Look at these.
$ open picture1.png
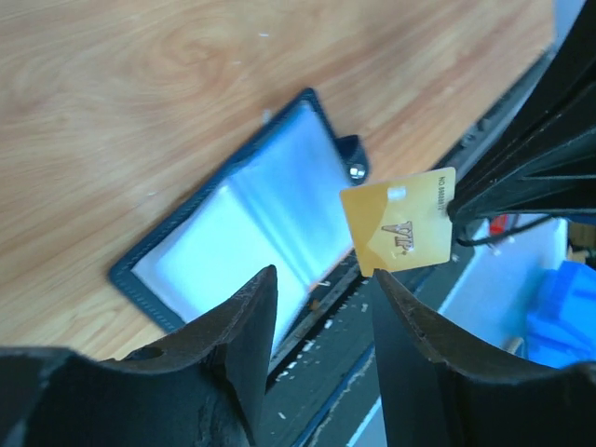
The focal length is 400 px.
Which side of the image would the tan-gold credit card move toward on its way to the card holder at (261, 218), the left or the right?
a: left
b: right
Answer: a
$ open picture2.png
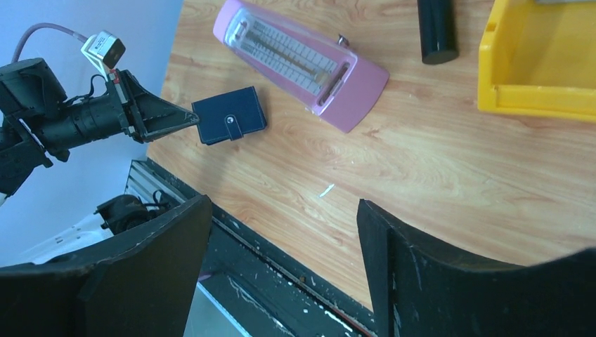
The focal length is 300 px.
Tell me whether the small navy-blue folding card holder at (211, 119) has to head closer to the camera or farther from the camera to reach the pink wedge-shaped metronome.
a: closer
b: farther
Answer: a
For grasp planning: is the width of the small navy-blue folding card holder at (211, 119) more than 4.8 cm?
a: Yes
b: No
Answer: a
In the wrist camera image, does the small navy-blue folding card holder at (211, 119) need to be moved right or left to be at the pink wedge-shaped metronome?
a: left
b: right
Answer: b
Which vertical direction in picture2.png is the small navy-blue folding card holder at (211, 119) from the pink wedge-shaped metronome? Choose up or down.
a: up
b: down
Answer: b
